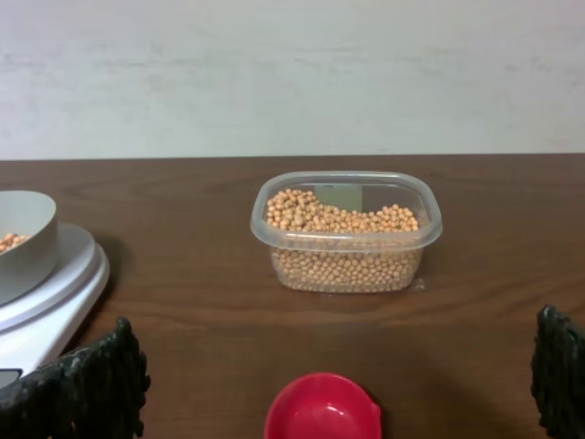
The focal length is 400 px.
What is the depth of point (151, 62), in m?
0.54
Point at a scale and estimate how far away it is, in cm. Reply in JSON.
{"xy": [0, 342], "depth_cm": 27.9}
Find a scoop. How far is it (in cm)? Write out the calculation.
Location: (323, 407)
Endpoints: (271, 406), (377, 406)
Apparent size = 377 - 271 = 106 px
Actual size: about 6.0 cm
Distance from the camera = focal length * actual size / apparent size = 400 * 6.0 / 106 = 22.6 cm
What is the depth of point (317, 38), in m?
0.53
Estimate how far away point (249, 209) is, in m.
0.48
